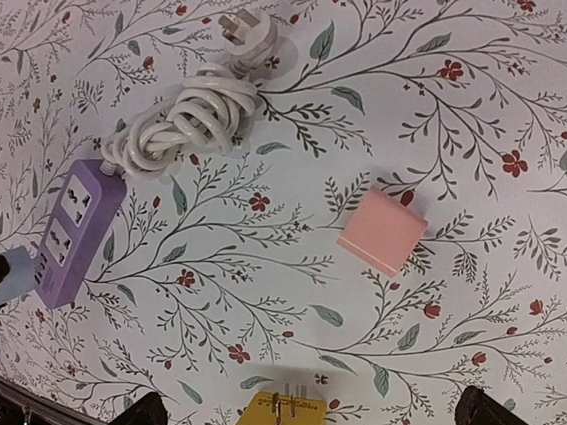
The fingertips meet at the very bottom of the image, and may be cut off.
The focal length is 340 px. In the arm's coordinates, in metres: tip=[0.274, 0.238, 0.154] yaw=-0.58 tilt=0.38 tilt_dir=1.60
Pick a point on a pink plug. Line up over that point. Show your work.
Pink plug: at (382, 234)
Where the gripper would land: (356, 287)
Offset right in the image ~ 0.018 m
Offset up in the image ~ 0.040 m
Image right, in the arm's axes = (cos(yaw), sin(yaw)) = (cos(-0.58), sin(-0.58)) = (0.836, -0.548)
Image up, in the arm's axes = (-sin(yaw), cos(yaw)) = (0.548, 0.836)
Move = offset right * image right + offset up * image up = 0.018 * (0.836, -0.548) + 0.040 * (0.548, 0.836) = (0.037, 0.024) m
New position = tip + move = (0.274, 0.238) + (0.037, 0.024) = (0.311, 0.262) m
Length of the move = sqrt(0.037**2 + 0.024**2) = 0.044 m
Lined up before the move (within 0.02 m)? 0.044 >= 0.02, so no
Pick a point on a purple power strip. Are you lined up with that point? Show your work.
Purple power strip: at (91, 195)
Where the gripper would land: (356, 287)
Offset right in the image ~ -0.204 m
Offset up in the image ~ 0.073 m
Image right, in the arm's axes = (cos(yaw), sin(yaw)) = (cos(-0.58), sin(-0.58)) = (0.836, -0.548)
Image up, in the arm's axes = (-sin(yaw), cos(yaw)) = (0.548, 0.836)
Move = offset right * image right + offset up * image up = -0.204 * (0.836, -0.548) + 0.073 * (0.548, 0.836) = (-0.131, 0.173) m
New position = tip + move = (0.274, 0.238) + (-0.131, 0.173) = (0.143, 0.411) m
Length of the move = sqrt((-0.131)**2 + 0.173**2) = 0.217 m
Lined up (within 0.02 m)? 0.217 >= 0.02, so no
